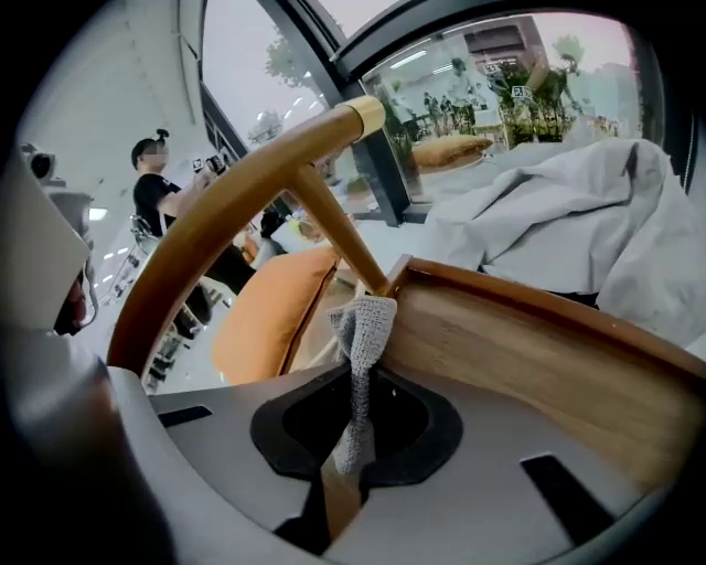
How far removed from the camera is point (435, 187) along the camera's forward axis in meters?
0.708

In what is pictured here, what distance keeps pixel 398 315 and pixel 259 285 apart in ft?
1.706

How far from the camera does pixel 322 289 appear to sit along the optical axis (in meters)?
0.475

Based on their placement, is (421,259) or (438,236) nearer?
(421,259)

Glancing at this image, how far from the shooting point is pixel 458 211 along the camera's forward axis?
0.437 m

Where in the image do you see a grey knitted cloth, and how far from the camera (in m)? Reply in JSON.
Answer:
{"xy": [364, 332], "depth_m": 0.096}

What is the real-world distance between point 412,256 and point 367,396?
0.110 metres

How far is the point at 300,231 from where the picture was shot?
0.983 meters

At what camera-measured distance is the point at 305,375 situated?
0.080 meters

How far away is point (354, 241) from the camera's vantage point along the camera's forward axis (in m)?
0.112

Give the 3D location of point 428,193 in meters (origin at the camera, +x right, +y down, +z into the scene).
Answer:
(0.313, -0.405, 0.687)

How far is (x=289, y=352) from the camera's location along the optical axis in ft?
1.188

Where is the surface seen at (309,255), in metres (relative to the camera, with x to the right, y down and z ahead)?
(-0.168, -0.085, 0.530)

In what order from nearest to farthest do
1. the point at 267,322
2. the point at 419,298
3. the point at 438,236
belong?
the point at 419,298 → the point at 267,322 → the point at 438,236

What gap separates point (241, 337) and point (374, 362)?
461mm

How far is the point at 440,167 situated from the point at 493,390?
1.174m

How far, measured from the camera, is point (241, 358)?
1.148ft
